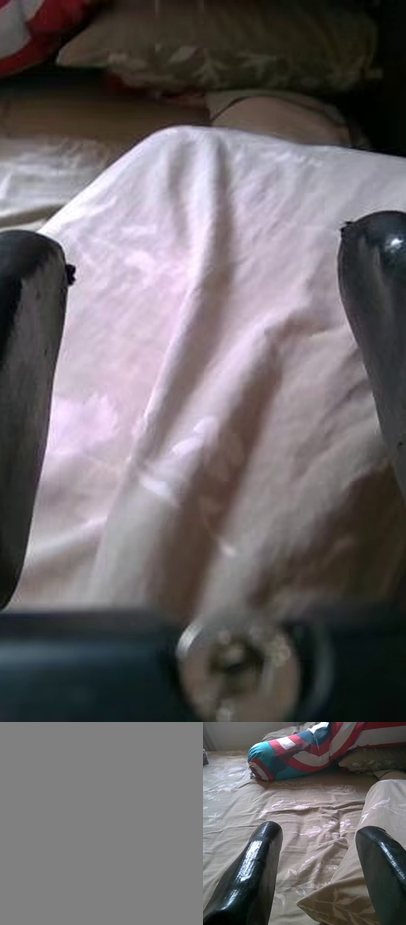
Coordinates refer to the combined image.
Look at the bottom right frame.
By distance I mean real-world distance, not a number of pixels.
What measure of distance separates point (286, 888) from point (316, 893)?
0.118 meters

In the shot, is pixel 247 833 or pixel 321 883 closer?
pixel 321 883

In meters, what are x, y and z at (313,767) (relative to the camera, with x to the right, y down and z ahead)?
(0.046, -0.281, 0.874)

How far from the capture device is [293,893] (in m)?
0.416

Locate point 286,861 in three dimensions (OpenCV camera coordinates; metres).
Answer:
(-0.051, 0.109, 0.495)

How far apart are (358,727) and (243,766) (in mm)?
682

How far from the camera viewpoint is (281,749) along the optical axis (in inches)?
32.27

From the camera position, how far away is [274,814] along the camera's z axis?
0.687 meters

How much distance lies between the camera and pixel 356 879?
31.7 cm

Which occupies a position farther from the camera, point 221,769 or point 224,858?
point 221,769

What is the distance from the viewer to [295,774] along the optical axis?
0.888m

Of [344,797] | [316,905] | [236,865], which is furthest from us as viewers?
[344,797]

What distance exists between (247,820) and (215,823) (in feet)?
0.383

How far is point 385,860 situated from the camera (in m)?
0.069

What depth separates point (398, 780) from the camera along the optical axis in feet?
2.166

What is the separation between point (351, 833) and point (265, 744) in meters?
0.600

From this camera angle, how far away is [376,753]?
2.738ft
